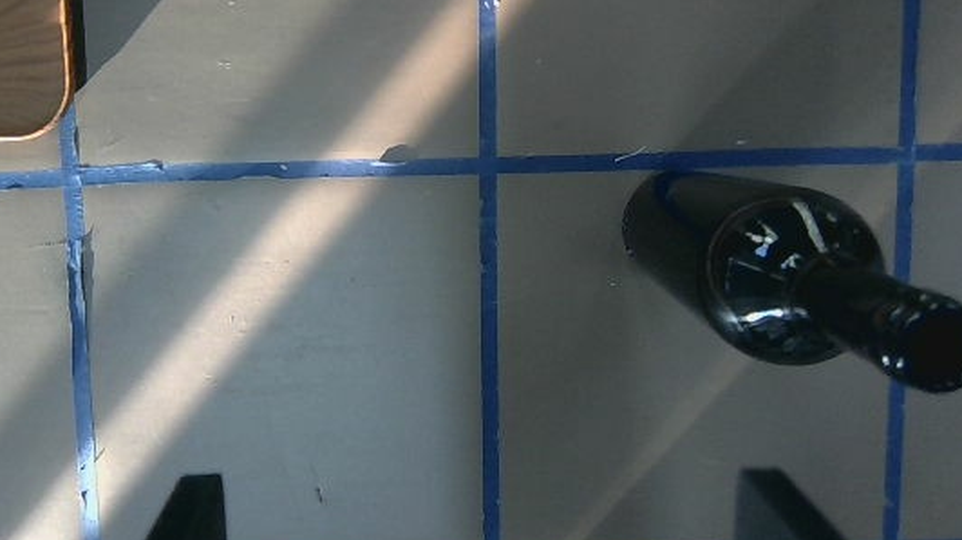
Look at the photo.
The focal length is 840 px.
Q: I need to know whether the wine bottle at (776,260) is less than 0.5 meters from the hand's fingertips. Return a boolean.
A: True
